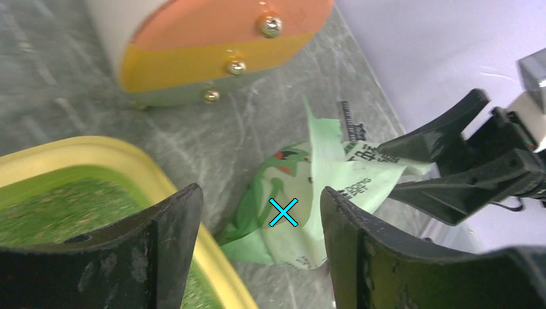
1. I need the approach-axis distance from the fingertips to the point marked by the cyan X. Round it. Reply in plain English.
Measured along the approach axis, the fingertips are short of the point marked by the cyan X by 0.07 metres.
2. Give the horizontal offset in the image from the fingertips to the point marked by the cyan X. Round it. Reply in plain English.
Taken left-right from the claw, the point marked by the cyan X is located 0.02 metres right.
